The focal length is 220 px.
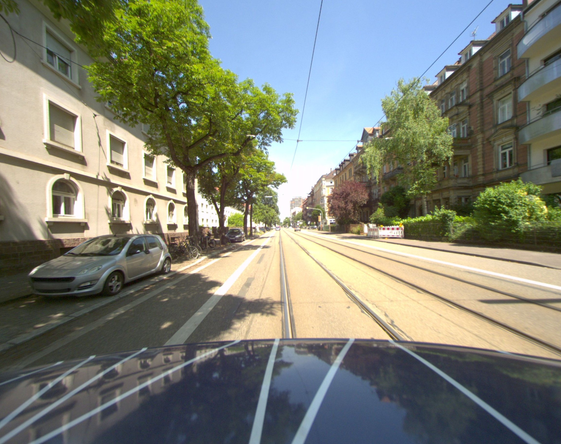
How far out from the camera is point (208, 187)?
18.8 meters

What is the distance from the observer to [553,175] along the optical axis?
41.8 feet

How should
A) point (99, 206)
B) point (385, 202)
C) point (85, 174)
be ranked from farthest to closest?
point (385, 202), point (99, 206), point (85, 174)

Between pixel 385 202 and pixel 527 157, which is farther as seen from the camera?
pixel 385 202

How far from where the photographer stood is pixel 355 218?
34.9m

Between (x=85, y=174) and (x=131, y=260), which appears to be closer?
(x=131, y=260)

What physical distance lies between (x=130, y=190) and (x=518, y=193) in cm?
2115

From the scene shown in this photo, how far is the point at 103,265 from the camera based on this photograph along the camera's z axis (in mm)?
5215

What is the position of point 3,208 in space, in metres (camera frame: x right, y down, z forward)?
(-9.01, -0.43, 7.07)

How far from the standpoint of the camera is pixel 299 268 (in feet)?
29.5

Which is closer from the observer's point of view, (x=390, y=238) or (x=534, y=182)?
(x=534, y=182)

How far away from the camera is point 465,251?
12.1m

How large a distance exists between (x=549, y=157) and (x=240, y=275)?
70.3 feet

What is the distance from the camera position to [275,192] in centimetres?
7547

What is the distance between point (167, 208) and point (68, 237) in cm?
838

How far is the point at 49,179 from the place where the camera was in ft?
28.0

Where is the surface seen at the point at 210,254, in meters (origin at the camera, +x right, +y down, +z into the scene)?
(-4.31, 1.98, 13.50)

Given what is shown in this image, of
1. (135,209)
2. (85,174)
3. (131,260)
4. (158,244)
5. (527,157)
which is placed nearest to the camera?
(131,260)

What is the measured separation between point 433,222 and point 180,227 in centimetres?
2048

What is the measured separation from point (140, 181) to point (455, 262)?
58.3 feet

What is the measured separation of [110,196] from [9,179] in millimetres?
4316

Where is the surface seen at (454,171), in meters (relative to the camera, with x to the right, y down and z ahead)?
(15.16, -4.35, 19.63)

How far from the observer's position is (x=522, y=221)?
10.5 m
